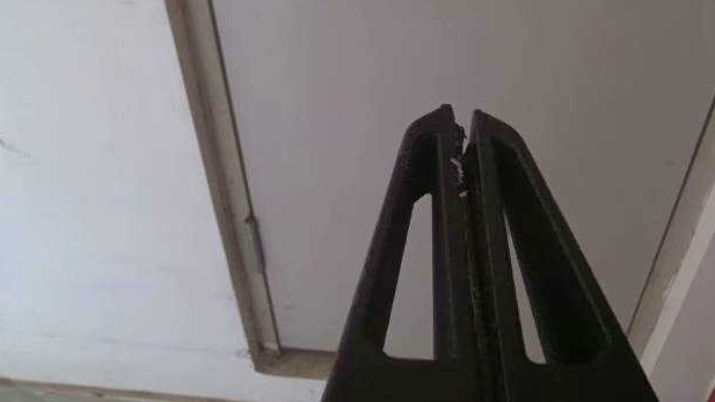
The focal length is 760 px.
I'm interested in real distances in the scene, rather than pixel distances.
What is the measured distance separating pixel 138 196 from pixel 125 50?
0.718 feet

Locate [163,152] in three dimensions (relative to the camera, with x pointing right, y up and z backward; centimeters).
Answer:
(-22.1, 5.6, -89.6)

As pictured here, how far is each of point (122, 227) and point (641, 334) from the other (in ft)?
2.328

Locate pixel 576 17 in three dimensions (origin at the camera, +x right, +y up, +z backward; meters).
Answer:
(0.211, 0.177, -0.730)

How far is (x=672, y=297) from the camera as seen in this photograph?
3.225ft

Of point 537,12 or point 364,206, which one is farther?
point 364,206

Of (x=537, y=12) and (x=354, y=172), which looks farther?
(x=354, y=172)

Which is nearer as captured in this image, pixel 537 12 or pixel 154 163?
pixel 537 12

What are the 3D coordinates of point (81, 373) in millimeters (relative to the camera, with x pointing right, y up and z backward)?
(-442, -277, -1277)

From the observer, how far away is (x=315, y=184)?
94.4 centimetres

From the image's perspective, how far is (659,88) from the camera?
2.542 ft

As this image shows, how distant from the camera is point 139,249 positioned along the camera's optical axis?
1031mm

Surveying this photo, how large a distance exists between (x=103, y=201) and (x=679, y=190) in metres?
0.690

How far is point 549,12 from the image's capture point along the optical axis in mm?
730

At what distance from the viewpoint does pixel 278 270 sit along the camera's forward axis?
1076 millimetres

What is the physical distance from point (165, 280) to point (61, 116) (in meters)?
0.286

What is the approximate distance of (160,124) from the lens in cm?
86.7

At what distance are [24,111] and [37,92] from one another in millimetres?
41

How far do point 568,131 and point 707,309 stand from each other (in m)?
0.327

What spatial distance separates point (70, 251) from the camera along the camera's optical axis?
1.057 m

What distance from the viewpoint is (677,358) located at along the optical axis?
41.03 inches
